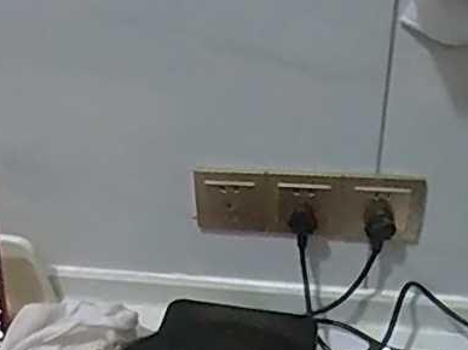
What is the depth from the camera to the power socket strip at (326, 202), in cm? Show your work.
Opposite edges: (194, 202), (425, 208)
Real size across the view ~ 26.8 cm
Size in pixels = sqrt((425 - 194)**2 + (208 - 202)**2) = 231 px
Focal length ~ 680 px
Distance from the camera = focal length * real size / size in pixels = 680 * 26.8 / 231 = 78.9 cm
